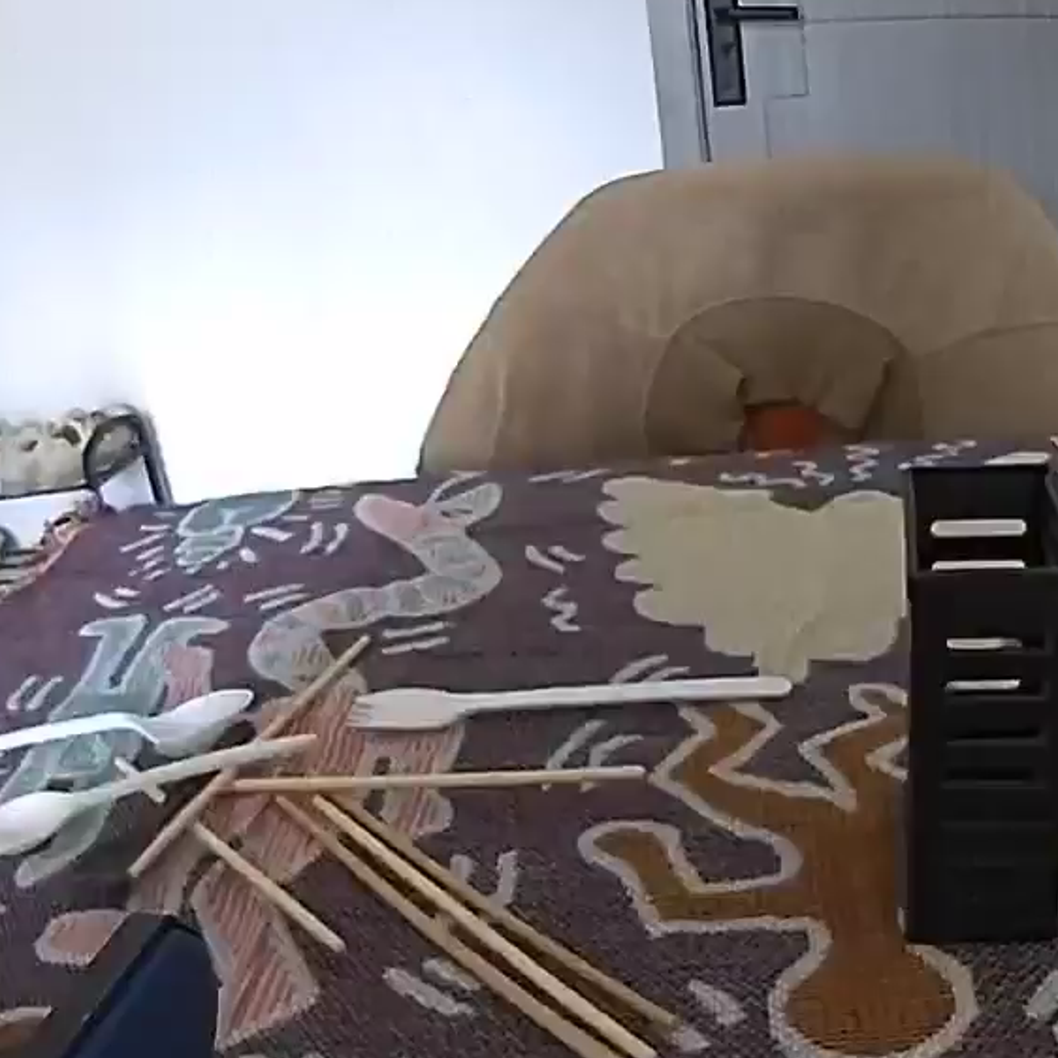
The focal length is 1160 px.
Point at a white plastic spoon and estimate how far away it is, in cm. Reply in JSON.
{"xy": [396, 710], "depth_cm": 46.8}
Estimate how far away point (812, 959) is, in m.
0.33
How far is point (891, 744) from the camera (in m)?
0.42
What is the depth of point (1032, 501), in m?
0.33
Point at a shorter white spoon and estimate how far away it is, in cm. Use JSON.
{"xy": [187, 727], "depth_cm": 45.8}
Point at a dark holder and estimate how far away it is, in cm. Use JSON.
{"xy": [1013, 531], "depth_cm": 33.9}
